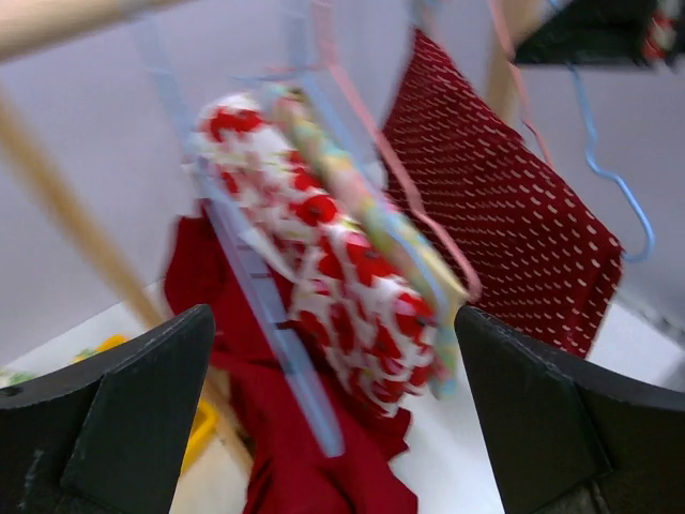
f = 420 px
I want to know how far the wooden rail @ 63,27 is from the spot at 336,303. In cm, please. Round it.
29 cm.
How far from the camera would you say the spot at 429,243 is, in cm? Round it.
37 cm.
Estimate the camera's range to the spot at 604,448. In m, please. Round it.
0.07 m.
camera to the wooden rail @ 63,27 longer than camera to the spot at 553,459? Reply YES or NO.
YES.
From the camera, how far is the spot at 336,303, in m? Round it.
0.40 m.
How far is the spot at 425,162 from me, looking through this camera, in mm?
437 mm.
